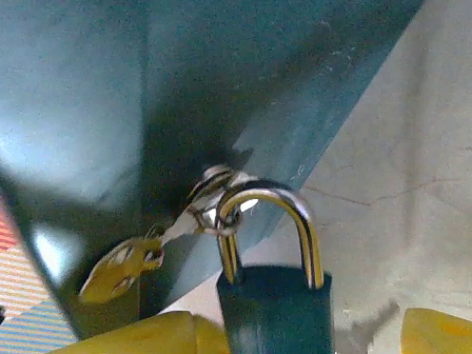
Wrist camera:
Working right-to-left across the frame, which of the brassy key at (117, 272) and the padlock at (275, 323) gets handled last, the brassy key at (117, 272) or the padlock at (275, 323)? the brassy key
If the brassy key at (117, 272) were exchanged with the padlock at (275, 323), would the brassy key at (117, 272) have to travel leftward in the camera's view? no
